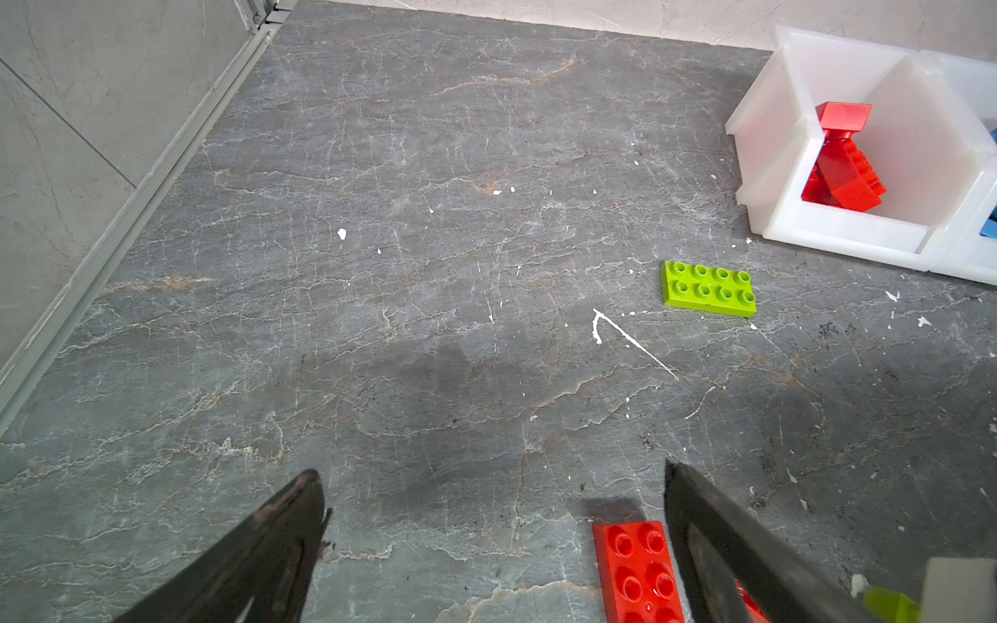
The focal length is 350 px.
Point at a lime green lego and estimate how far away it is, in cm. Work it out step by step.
Position in the image: (701, 288)
Endpoints: (662, 282), (754, 295)
Size in pixels = sqrt((754 - 662)^2 + (295 - 282)^2) = 93 px
True size ≈ 6.7 cm
Depth = focal length * true size / size in pixels = 350 * 6.7 / 93 = 25.2 cm
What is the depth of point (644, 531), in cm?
17.5
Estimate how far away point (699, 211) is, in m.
0.304
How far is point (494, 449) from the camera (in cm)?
20.9
